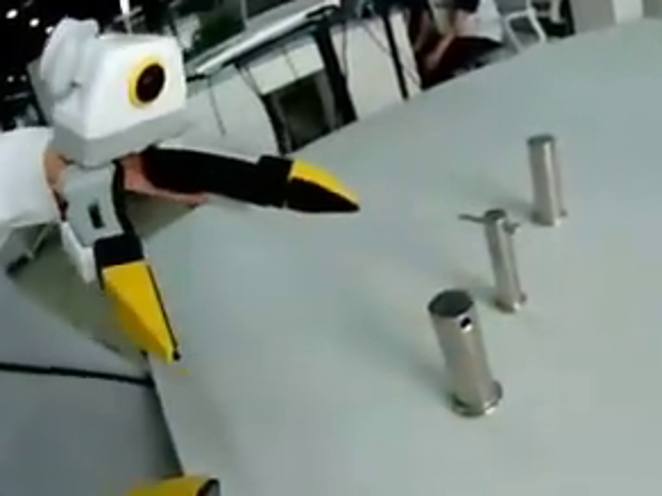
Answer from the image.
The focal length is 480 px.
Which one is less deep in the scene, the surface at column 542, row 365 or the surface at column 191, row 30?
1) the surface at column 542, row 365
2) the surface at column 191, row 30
1)
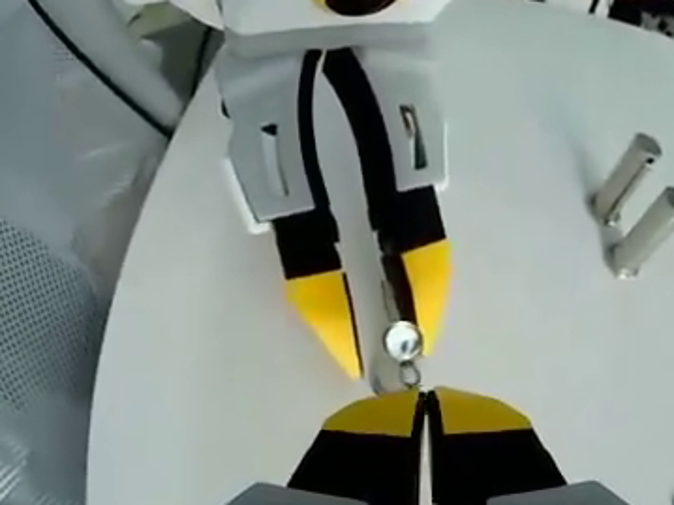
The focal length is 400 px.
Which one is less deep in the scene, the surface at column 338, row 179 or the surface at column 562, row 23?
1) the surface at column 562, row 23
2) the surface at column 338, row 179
2)
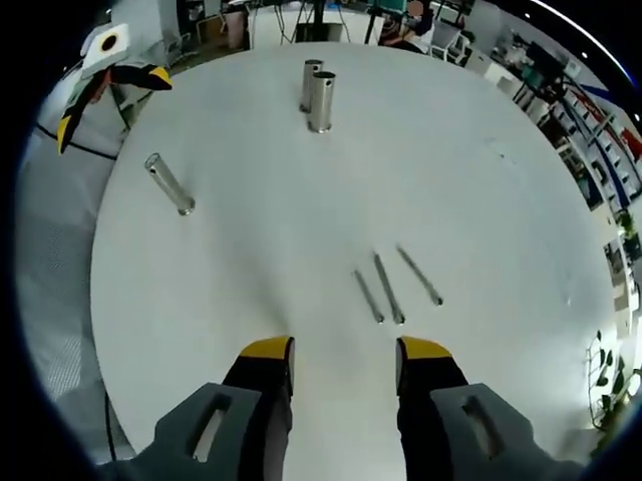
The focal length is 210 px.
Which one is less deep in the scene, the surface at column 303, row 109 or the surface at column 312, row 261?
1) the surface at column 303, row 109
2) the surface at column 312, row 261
2)
